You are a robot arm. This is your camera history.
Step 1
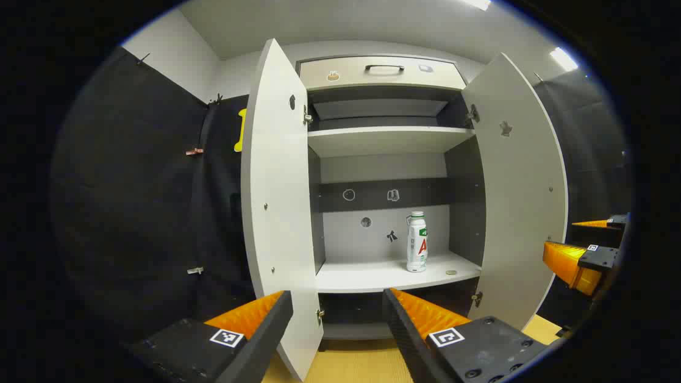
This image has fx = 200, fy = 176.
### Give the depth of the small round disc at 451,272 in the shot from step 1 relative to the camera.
459 mm

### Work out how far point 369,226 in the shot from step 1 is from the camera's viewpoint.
728 mm

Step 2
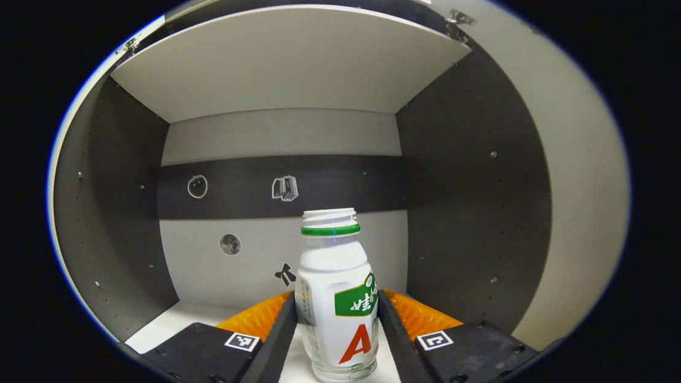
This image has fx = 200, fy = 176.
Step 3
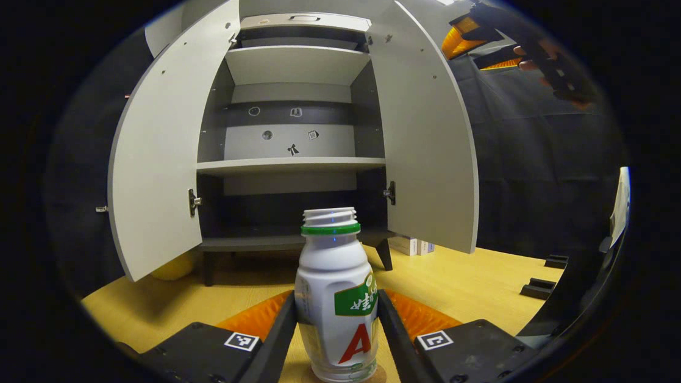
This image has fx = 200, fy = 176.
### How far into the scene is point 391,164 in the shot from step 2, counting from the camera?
357 mm

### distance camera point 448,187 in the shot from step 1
697 mm

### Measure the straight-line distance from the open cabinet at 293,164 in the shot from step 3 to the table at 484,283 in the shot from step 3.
568 mm

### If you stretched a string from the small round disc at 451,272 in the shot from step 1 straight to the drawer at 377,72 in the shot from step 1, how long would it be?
706 mm

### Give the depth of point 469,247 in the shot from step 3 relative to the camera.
249 mm

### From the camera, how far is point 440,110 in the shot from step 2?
259 mm

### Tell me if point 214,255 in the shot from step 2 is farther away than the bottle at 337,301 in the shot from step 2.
yes

